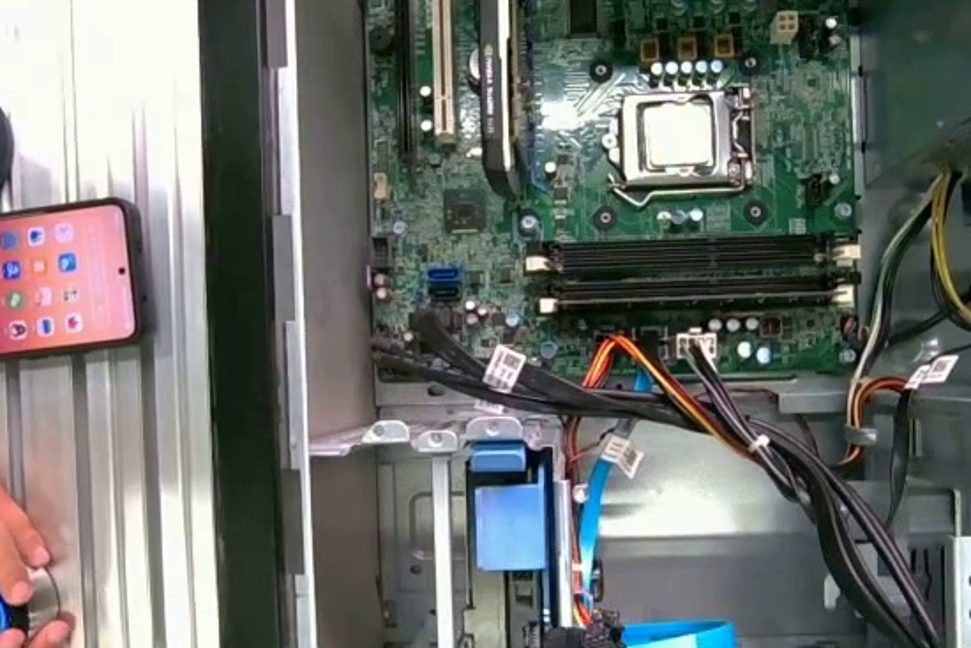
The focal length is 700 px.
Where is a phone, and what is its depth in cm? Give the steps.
Position in the image: (52, 278)
Edges: (45, 208), (59, 351)
Size in the image = sqrt((59 - 45)^2 + (351 - 208)^2) = 144 px
Actual size ≈ 7.8 cm
Depth = focal length * actual size / size in the image = 700 * 7.8 / 144 = 37.9 cm
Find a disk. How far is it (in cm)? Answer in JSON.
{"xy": [511, 521], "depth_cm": 21.7}
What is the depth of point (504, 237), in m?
0.356
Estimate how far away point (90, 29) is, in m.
0.385
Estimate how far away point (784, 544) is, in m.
0.368
